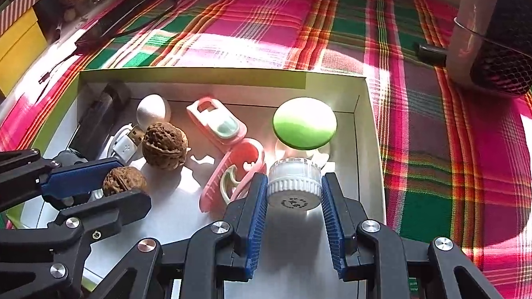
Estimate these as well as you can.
- in this photo, which way does the small white jar seen at 294,184 have to slide to end up at the checked cloth seen at 453,131: right or left?
- Right
- Is the small white jar seen at 294,184 skinnier than 5 centimeters? True or false?
- True
- The small white jar seen at 294,184 is the goal: which vertical direction on screen gets the checked cloth seen at 453,131 there?
- Down
- hey, quick one: if someone slid the small white jar seen at 294,184 over to the checked cloth seen at 453,131, would it be getting closer to the camera or farther from it?
- Farther
